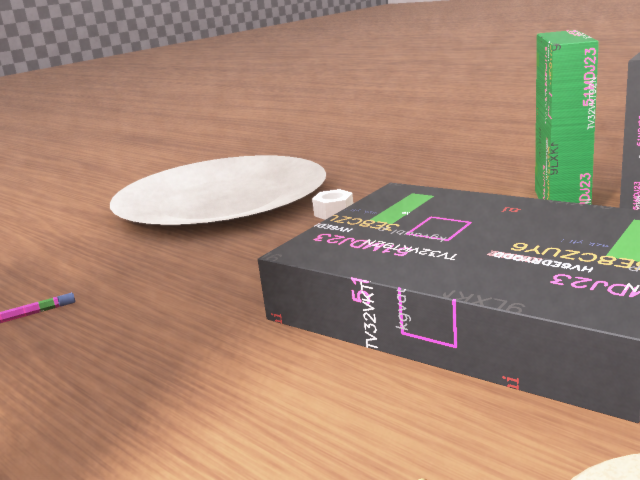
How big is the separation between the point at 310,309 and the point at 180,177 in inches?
18.33

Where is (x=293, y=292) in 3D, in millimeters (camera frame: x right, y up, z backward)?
(-20, -39, -510)

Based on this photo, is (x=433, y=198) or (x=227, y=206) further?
(x=227, y=206)

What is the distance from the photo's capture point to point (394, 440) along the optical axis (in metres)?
0.390

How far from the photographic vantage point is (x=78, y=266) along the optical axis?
688 millimetres

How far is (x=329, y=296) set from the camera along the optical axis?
48.9cm

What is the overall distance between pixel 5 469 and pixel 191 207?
0.448 metres

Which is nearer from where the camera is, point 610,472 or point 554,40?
point 610,472

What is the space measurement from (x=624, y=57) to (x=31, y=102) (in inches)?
57.30

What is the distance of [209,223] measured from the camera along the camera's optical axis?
0.767 meters

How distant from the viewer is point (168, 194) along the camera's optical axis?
34.30 inches

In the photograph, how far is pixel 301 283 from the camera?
19.73 inches

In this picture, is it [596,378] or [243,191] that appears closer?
[596,378]

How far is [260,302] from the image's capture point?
1.870 feet

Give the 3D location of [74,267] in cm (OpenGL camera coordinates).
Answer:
(-24.6, -2.8, -68.7)

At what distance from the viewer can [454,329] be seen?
17.03 inches

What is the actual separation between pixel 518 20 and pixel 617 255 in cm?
216.0
